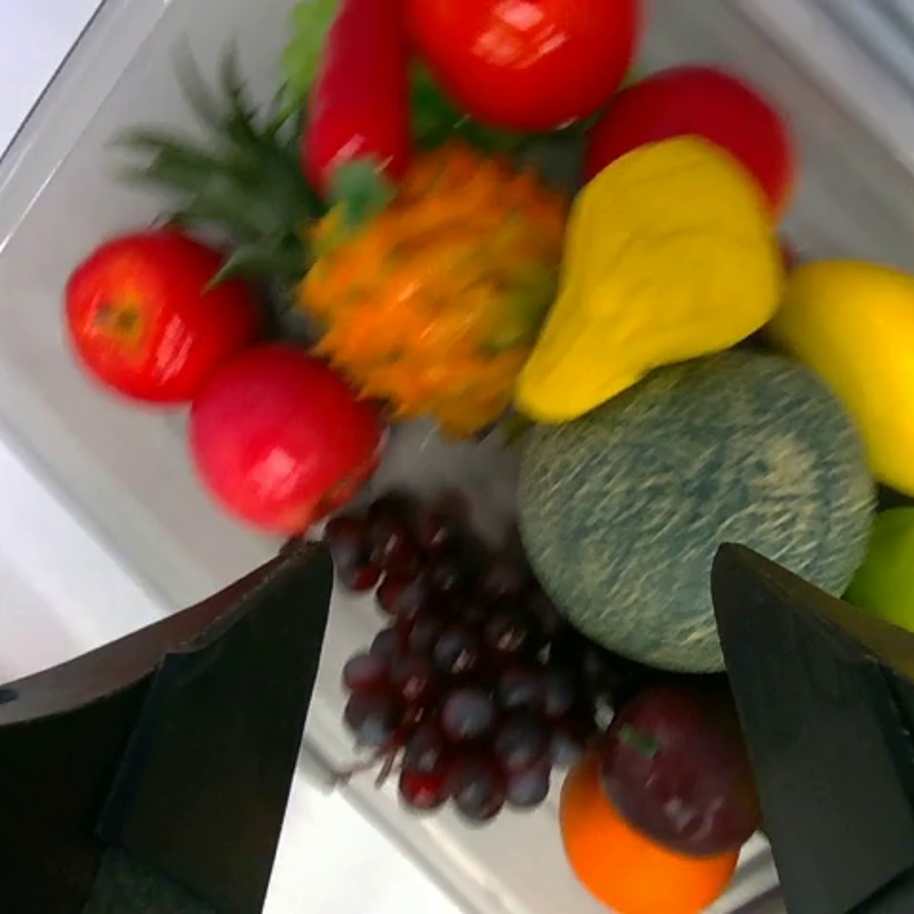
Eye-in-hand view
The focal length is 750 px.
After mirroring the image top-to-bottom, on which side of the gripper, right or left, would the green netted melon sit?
right

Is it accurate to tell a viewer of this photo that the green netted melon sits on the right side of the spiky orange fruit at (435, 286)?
yes

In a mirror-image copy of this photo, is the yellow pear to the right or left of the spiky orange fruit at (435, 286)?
left

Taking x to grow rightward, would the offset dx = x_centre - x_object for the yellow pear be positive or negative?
negative

